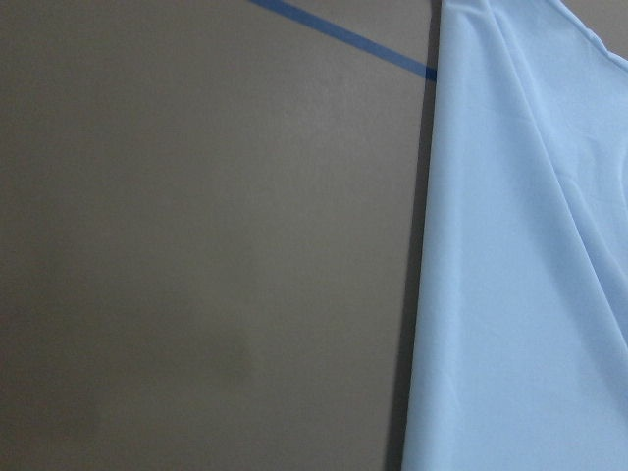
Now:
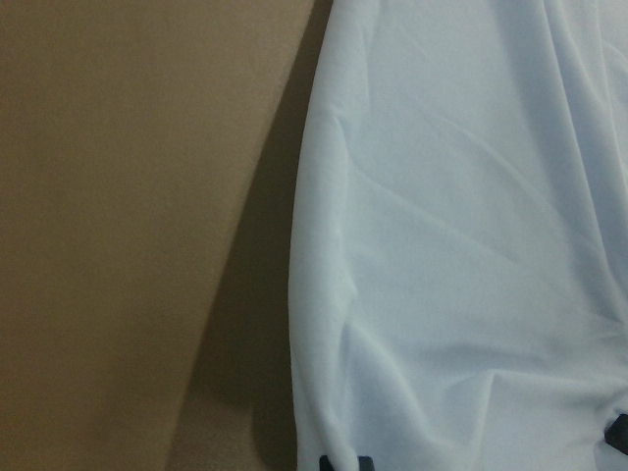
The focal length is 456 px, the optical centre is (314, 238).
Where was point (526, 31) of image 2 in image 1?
[575, 273]
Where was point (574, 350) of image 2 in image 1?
out of view
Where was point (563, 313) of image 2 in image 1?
out of view
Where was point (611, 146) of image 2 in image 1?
out of view
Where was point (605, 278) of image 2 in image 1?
out of view
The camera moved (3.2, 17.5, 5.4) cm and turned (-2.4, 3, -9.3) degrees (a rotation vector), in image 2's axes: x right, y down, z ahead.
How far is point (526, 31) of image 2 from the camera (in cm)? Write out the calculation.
In image 1: (575, 273)
Lens distortion: small
Corrected for the turn = (575, 273) rotated by (2.4, -3, 9.3) degrees = (536, 292)
Shift in y = 292 - 31 = 261 px
Pixels from centre = 292 - 238 = 54 px
Depth = (focal length * move down - pixels from centre * move ahead) / shift = (456 * 17.5 - 54 * 5.4) / 261 = (7980 - 291.6) / 261 = 7688.4 / 261 = 29.5 cm
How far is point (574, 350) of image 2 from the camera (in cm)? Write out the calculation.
In image 1: out of view, so can't triangulate
Depth ~ 29.2 cm
